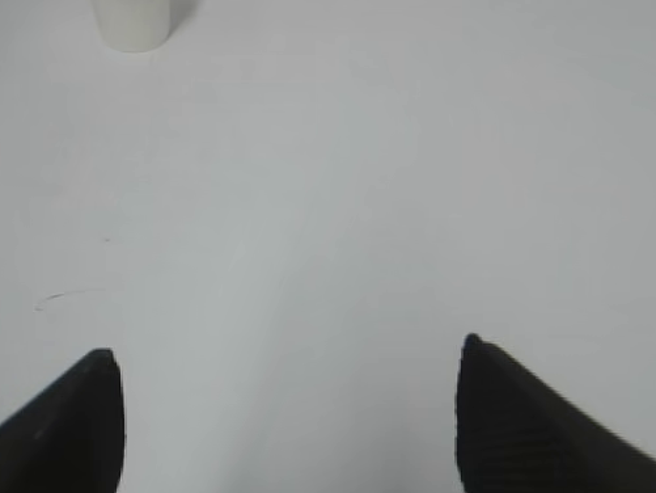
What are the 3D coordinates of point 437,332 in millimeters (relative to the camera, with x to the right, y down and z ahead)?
(65, 51, 386)

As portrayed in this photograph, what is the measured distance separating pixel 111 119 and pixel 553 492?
1.405ft

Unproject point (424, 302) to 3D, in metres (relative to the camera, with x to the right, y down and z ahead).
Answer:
(0.059, 0.034, 0.397)

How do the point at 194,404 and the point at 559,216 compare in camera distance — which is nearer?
the point at 194,404

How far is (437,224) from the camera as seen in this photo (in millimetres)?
437

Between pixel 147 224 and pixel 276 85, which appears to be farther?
pixel 276 85

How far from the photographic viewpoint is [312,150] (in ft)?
1.52

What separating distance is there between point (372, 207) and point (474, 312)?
97 millimetres

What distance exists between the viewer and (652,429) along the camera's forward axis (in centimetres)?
36.7

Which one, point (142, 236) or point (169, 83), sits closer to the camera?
point (142, 236)

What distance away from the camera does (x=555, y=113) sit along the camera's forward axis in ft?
1.72

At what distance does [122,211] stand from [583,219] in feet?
1.02

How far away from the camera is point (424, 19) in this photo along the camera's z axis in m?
0.58

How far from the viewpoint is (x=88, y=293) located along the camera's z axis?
366 millimetres

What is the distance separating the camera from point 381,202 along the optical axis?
17.38 inches

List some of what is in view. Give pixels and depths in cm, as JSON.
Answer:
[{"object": "paper cup", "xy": [134, 3], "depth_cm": 45.4}]

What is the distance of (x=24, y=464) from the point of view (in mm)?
80

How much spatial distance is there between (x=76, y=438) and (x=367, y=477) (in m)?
0.26
